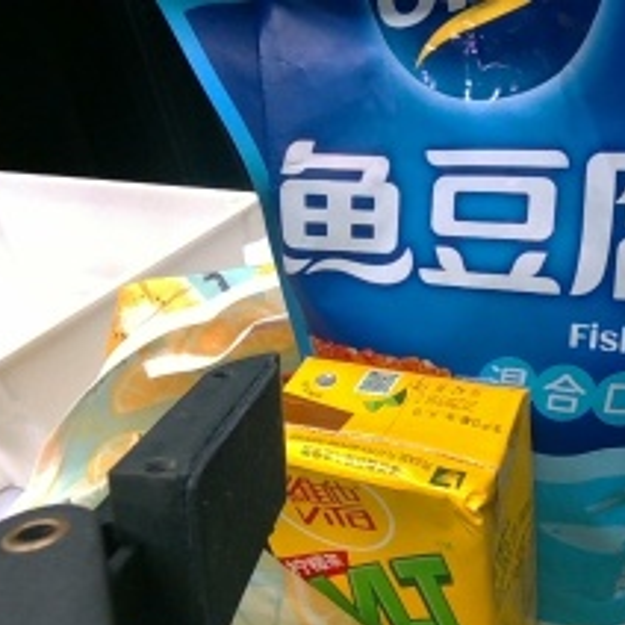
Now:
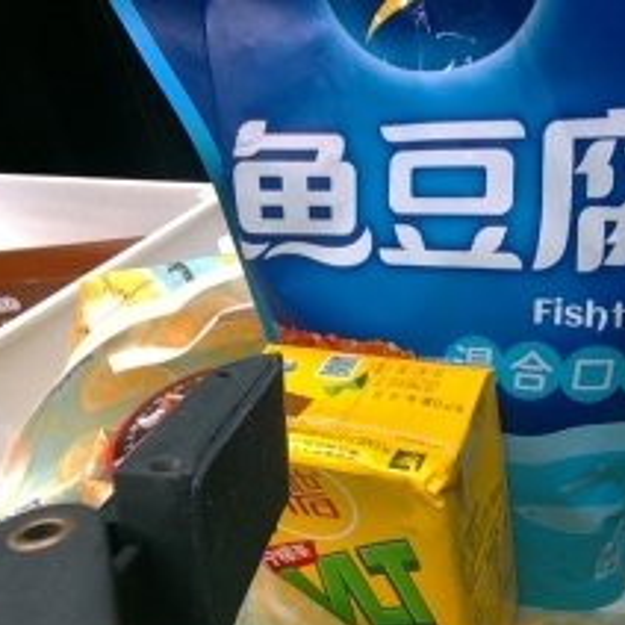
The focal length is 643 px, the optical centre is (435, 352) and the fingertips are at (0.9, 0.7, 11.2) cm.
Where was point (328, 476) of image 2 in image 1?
[369, 489]
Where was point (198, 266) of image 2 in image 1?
[234, 276]
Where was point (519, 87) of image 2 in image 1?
[565, 119]
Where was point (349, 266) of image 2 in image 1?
[389, 284]
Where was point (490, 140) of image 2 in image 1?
[534, 168]
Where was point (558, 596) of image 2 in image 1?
[577, 614]
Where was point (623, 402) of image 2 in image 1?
out of view
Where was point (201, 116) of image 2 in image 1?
[251, 134]
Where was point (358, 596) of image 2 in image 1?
[387, 608]
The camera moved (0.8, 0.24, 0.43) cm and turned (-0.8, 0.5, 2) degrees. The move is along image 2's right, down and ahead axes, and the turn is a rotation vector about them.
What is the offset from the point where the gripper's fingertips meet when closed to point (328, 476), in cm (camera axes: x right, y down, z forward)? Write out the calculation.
In image 1: (369, 489)
Lens distortion: small
Corrected for the turn = (369, 489) rotated by (0.8, -0.5, -2) degrees = (368, 482)
Disparity in x = 368 - 328 = 40 px
Pixels from centre = 368 - 435 = -67 px
Depth = (focal length * move right - pixels from centre * move ahead) / disparity = (643 * 0.8 - (-67) * 0.43) / 40 = (514.4 - (-28.81)) / 40 = 543.21 / 40 = 13.6 cm
Right of the camera = (x - centre x) * depth / focal length = (328 - 435) * 13.6 / 643 = -2.3 cm
Down from the camera = (y - centre y) * depth / focal length = (476 - 352) * 13.6 / 643 = 2.6 cm
From the fingertips = (right, down, depth) - fingertips = (-2.3, 2.6, 13.6) - (0.9, 0.7, 11.2) = (-3.2, 1.9, 2.4) cm
Is that point where the fingertips would close? no
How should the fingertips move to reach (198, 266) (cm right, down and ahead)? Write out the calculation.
In image 1: (234, 276)
Lens distortion: small
Corrected for the turn = (234, 276) rotated by (0.8, -0.5, -2) degrees = (225, 274)
Disparity in x = 225 - 198 = 27 px
Pixels from centre = 225 - 435 = -210 px
Depth = (focal length * move right - pixels from centre * move ahead) / disparity = (643 * 0.8 - (-210) * 0.43) / 27 = (514.4 - (-90.3)) / 27 = 604.7 / 27 = 22.4 cm
Right of the camera = (x - centre x) * depth / focal length = (198 - 435) * 22.4 / 643 = -8.3 cm
Down from the camera = (y - centre y) * depth / focal length = (266 - 352) * 22.4 / 643 = -3.0 cm
From the fingertips = (right, down, depth) - fingertips = (-8.3, -3.0, 22.4) - (0.9, 0.7, 11.2) = (-9.2, -3.7, 11.2) cm
Is that point where the fingertips would close? no
